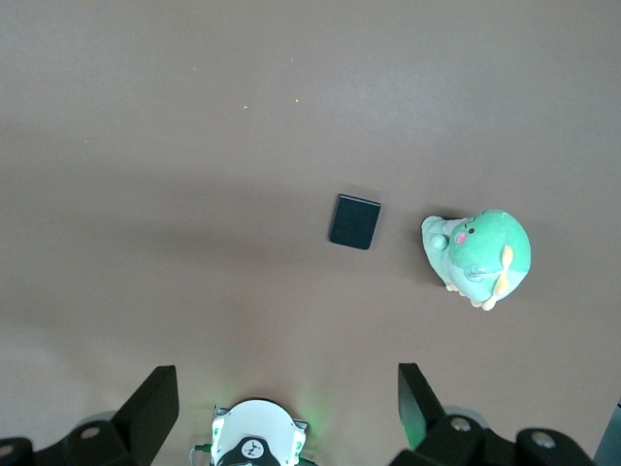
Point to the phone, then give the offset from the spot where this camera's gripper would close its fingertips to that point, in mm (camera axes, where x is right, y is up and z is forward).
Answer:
(354,221), offset (82, 81, 472)

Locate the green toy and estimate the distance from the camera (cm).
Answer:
(477, 254), 47.8 cm

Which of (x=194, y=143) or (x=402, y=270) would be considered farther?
(x=402, y=270)

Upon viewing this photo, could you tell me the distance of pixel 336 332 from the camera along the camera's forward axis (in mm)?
700

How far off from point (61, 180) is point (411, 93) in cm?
60.7

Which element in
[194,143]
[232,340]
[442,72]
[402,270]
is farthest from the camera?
[232,340]

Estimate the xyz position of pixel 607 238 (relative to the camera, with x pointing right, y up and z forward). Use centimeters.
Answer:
(50.5, -0.7, 63.6)

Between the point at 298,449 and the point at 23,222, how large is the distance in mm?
664

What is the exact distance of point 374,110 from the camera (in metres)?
0.599

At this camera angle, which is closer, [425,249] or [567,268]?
[425,249]

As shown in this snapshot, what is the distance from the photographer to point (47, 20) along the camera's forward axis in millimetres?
579

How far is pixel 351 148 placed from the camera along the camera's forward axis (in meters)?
0.615

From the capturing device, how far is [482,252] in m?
0.476

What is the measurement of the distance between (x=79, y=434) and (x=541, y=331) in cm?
76.9

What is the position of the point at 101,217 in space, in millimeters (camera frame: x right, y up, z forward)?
(-373, 29, 659)

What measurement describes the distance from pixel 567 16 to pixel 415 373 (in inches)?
25.82

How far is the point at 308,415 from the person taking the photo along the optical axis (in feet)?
2.462

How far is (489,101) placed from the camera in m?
0.588

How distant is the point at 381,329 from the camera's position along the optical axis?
696 mm
